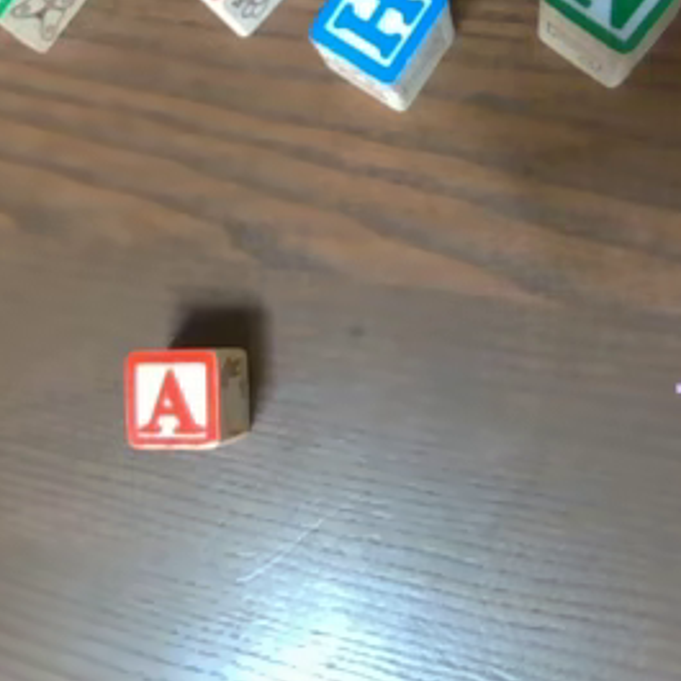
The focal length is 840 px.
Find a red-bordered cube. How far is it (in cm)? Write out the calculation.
Position in the image: (183, 384)
Edges: (127, 399), (247, 399)
Size in pixels = 247 - 127 = 120 px
Physical size ≈ 3.7 cm
Depth = focal length * physical size / size in pixels = 840 * 3.7 / 120 = 25.9 cm
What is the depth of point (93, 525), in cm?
28.9
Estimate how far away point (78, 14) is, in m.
0.29
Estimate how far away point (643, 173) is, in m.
0.24
